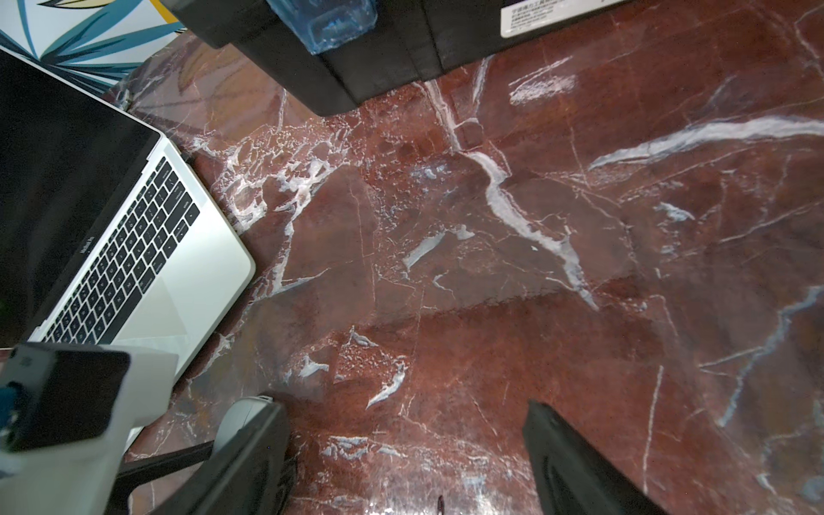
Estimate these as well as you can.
Can you tell me the distance from the gripper's fingers to the laptop in cm? No need to be exact. Answer in a sentence. -> The gap between the jaw tips and the laptop is about 36 cm.
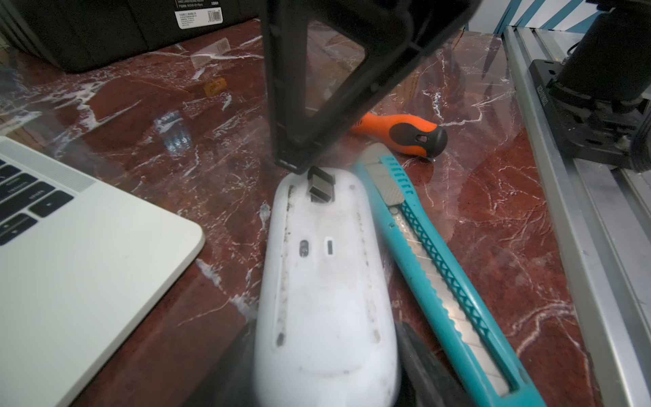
Can you tell me the distance from the gripper's fingers to the orange screwdriver in cm? No need to be exact. Answer in a sentence. -> The gap between the jaw tips and the orange screwdriver is about 14 cm.
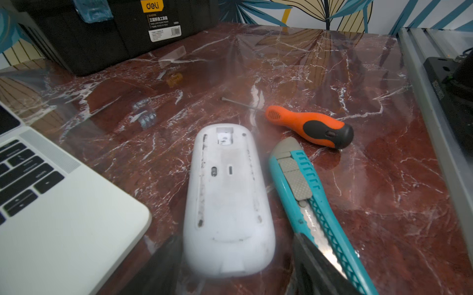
Can you tell me the distance from the gripper's fingers to the teal utility knife in cm? No need to be exact. Answer in a sentence. -> The gap between the jaw tips and the teal utility knife is about 6 cm.
